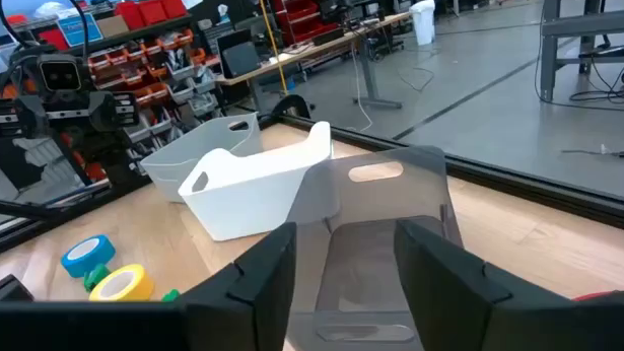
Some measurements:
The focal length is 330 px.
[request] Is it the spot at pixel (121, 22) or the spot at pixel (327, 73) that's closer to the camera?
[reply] the spot at pixel (121, 22)
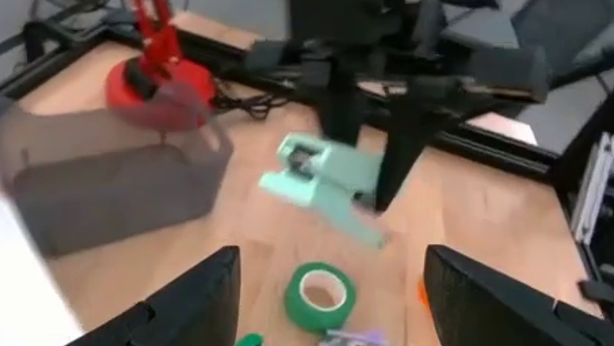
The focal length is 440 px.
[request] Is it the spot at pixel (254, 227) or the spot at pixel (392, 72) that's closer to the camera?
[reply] the spot at pixel (392, 72)
